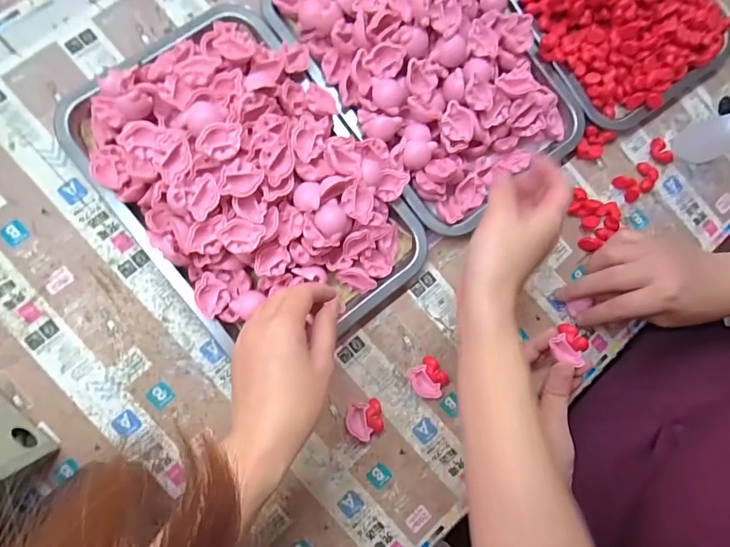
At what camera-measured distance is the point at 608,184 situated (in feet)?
1.55

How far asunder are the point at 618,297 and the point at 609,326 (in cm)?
6.8

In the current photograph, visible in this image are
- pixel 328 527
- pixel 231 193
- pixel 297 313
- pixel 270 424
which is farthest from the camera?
pixel 328 527

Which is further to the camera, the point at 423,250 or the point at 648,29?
the point at 648,29

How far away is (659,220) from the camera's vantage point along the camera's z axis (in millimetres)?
474

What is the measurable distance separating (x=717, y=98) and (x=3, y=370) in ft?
2.57

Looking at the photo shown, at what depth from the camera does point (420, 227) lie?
1.352 feet

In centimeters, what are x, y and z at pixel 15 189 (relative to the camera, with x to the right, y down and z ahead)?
(-31.2, -7.5, 38.4)

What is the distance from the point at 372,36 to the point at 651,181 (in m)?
0.33

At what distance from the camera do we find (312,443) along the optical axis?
1.306 ft

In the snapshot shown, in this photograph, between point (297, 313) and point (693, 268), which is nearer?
point (297, 313)

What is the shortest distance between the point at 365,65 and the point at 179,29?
0.18m

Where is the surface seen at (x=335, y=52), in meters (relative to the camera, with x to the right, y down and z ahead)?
(-0.028, -0.210, 0.408)

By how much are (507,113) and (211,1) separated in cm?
31.3

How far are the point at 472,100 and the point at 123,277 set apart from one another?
36.0cm

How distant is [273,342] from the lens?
264 mm

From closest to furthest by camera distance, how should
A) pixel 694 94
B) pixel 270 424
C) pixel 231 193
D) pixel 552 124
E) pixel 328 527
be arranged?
pixel 270 424, pixel 231 193, pixel 328 527, pixel 552 124, pixel 694 94

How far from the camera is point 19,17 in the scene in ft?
1.32

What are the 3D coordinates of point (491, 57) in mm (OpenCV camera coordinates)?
(120, -204, 408)

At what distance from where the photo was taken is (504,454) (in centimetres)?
26.1

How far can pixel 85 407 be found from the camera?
37.3 cm

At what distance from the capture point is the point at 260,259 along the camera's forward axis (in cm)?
37.3

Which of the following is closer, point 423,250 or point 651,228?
point 423,250
